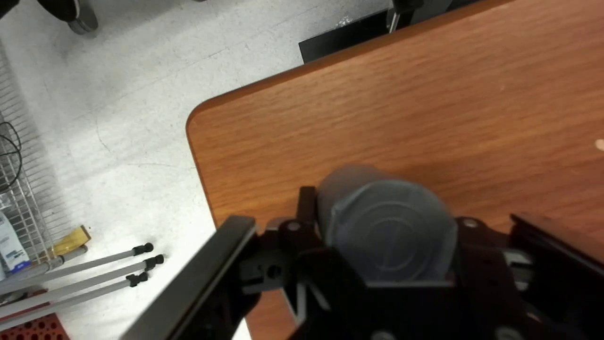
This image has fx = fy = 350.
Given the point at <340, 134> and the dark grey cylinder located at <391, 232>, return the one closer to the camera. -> Closer: the dark grey cylinder located at <391, 232>
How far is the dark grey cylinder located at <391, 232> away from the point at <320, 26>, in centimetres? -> About 86.1 centimetres.
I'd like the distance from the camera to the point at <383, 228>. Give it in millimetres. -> The point at <383, 228> sits about 117 millimetres away.
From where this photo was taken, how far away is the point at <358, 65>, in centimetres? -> 16.7 centimetres or so.
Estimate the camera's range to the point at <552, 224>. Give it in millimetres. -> Roughly 120 millimetres from the viewpoint.
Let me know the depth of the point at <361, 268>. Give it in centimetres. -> It's 11.5 centimetres away.
